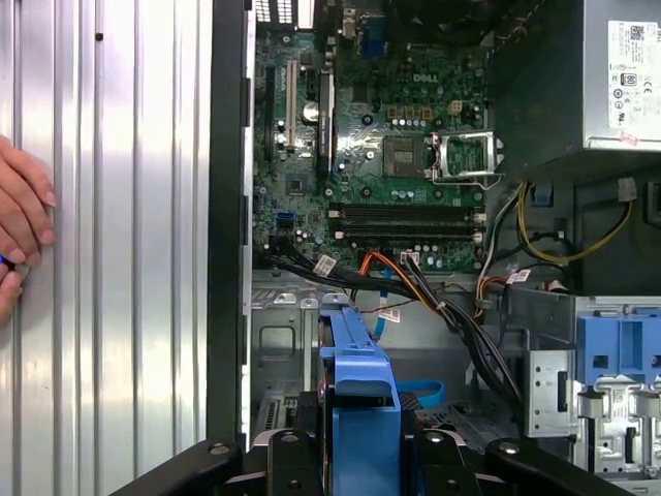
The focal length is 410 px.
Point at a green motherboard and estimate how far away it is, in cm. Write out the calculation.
Pixel: (356, 200)
Edge pixels: (362, 255), (374, 54)
Span in the image = √((374 - 362)² + (255 - 54)²) = 201 px
Actual span ≈ 21.1 cm
Distance from the camera = focal length × actual span / span in the image = 410 × 21.1 / 201 = 43.0 cm
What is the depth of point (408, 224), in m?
0.420
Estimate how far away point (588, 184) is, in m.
0.425
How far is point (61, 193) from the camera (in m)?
0.420
